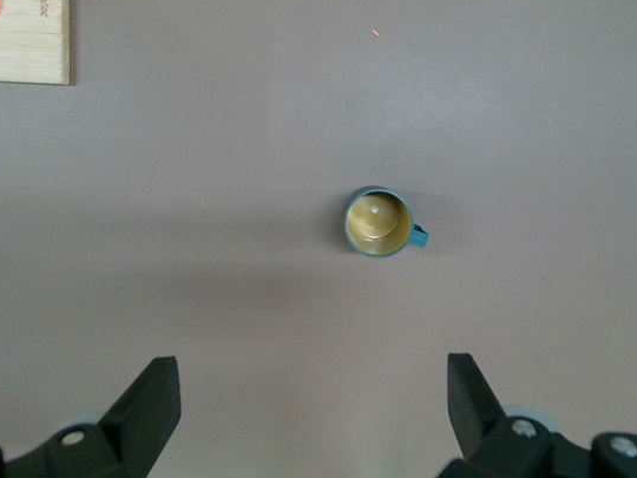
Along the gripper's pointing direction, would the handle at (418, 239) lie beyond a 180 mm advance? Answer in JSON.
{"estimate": true}
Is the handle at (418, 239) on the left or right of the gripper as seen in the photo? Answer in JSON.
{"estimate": "right"}
